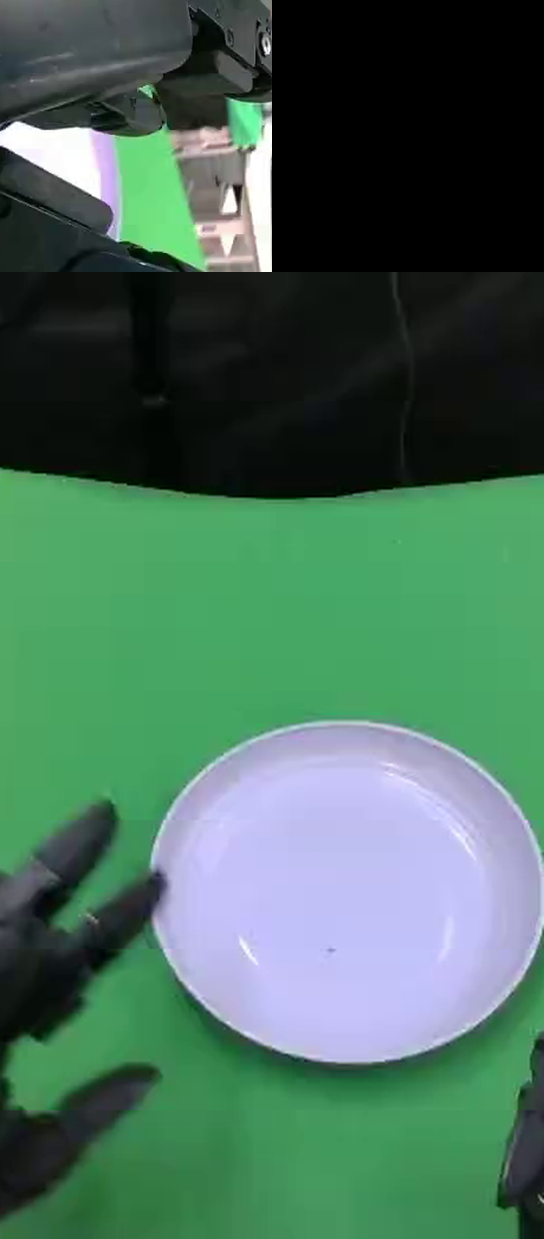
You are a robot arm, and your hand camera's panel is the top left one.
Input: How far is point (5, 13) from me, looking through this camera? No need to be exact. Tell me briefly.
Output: Point (5, 13) sits 66 millimetres from the camera.
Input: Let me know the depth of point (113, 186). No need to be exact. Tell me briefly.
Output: Looking through the camera, point (113, 186) is about 424 millimetres away.
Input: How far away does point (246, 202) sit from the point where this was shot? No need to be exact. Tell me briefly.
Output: Seen from the camera, point (246, 202) lies at a depth of 1336 millimetres.
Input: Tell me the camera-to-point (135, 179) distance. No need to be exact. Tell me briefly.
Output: The camera is separated from point (135, 179) by 537 millimetres.
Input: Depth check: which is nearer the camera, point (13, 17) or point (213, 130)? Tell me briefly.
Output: Of point (13, 17) and point (213, 130), the lower depth value goes to point (13, 17).
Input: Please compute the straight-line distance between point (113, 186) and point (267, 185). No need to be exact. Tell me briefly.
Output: A string stretched from point (113, 186) to point (267, 185) would measure 1347 millimetres.
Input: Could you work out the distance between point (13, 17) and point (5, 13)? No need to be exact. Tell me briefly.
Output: Straight-line distance, point (13, 17) to point (5, 13): 1 millimetre.
